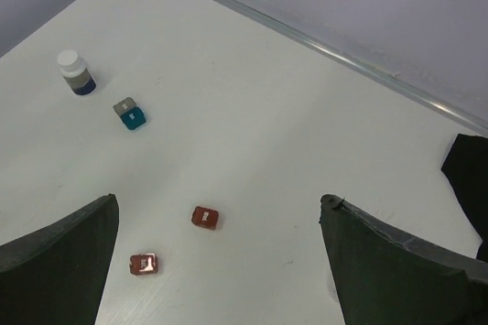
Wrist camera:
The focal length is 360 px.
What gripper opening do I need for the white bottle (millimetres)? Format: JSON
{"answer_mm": 47}
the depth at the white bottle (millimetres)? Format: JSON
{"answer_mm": 654}
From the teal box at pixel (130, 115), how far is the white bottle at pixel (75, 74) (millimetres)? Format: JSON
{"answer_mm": 128}
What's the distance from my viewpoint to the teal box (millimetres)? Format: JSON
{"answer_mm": 652}
